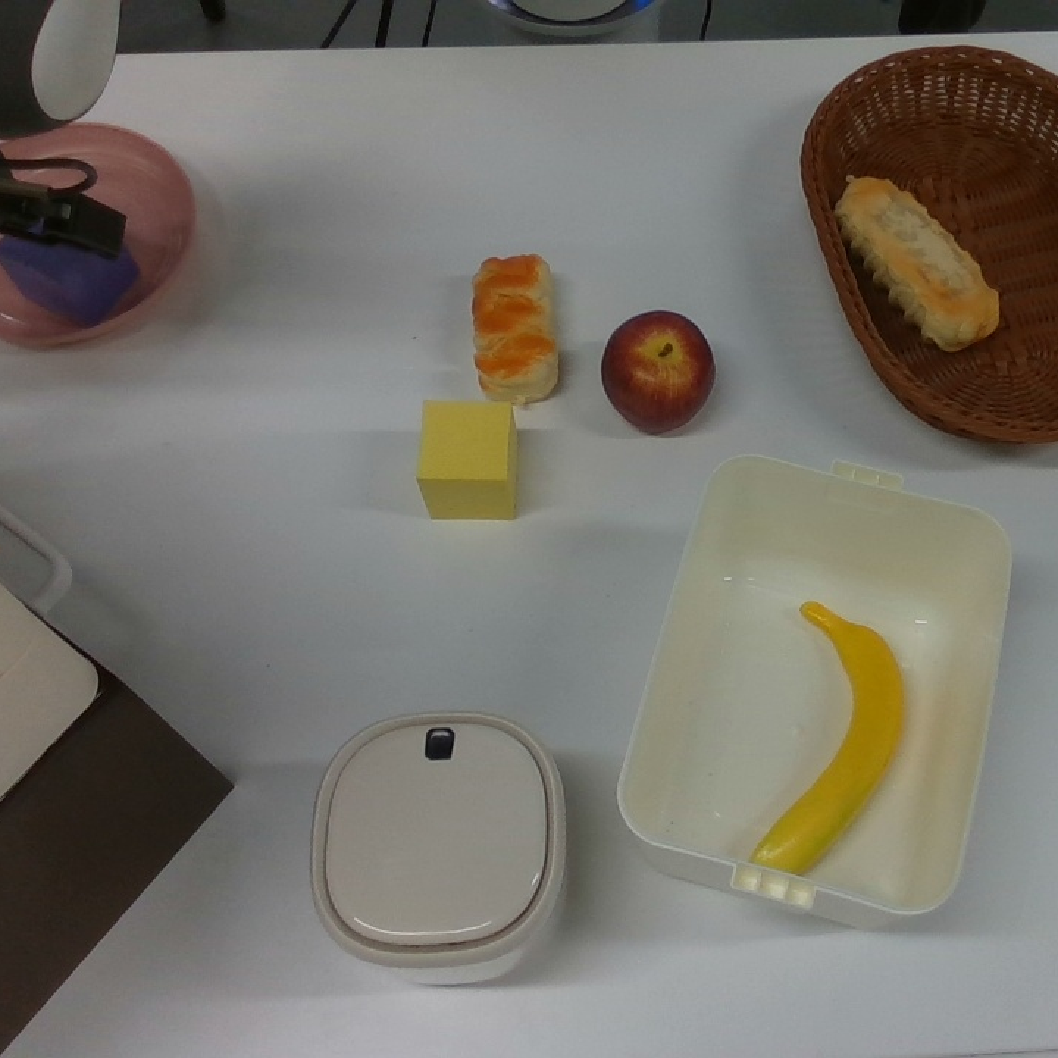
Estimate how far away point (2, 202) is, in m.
0.79
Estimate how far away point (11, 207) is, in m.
0.80
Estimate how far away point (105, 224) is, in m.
0.86
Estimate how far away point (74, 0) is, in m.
0.61
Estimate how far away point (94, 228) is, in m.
0.83
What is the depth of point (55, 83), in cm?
62.3
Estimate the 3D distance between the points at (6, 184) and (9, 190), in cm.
0.4
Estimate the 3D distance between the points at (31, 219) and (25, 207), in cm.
0.8
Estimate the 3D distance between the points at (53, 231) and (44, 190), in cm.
2.6
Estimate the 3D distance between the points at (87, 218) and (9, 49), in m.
0.23
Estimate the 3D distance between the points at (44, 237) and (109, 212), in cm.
4.4
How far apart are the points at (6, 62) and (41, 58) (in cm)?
1.5
